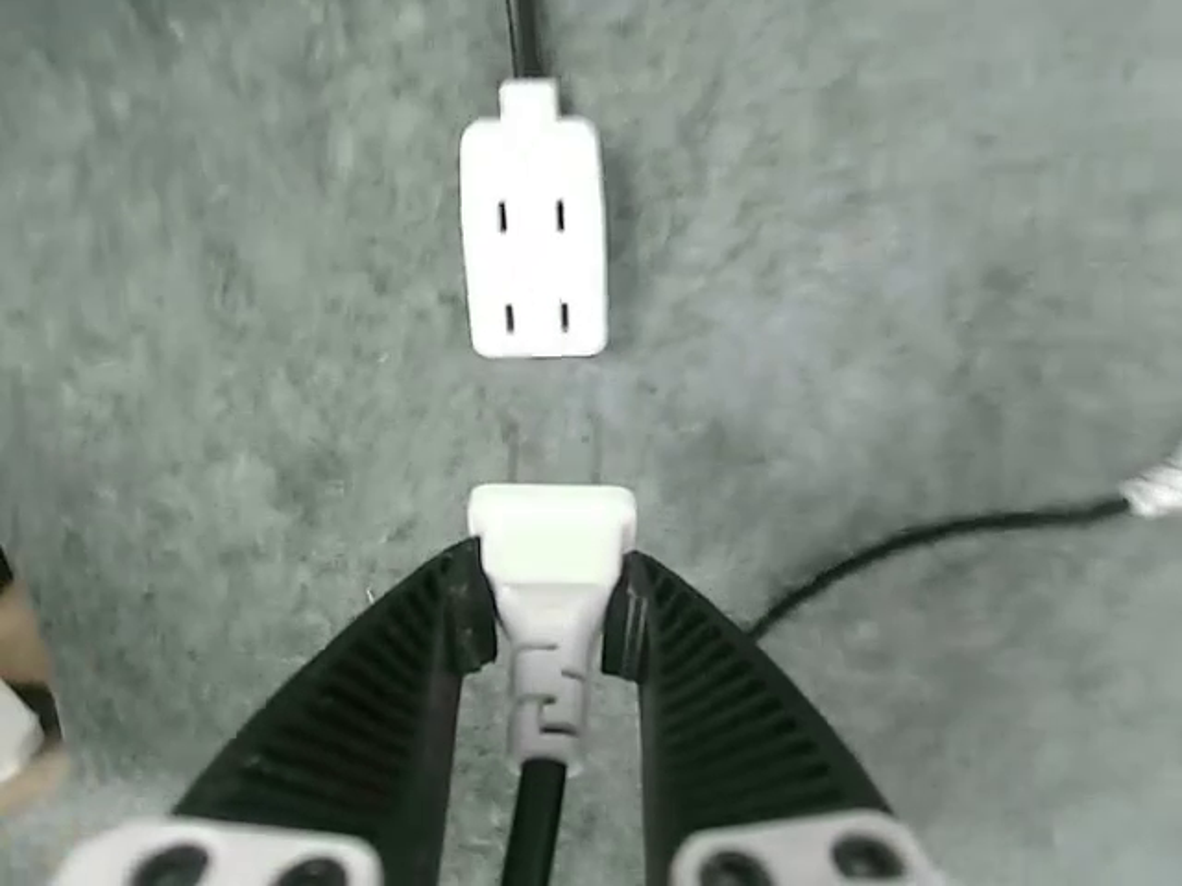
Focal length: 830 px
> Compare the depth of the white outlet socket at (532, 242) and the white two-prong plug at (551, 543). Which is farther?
the white outlet socket
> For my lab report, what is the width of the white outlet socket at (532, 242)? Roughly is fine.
approximately 1 in
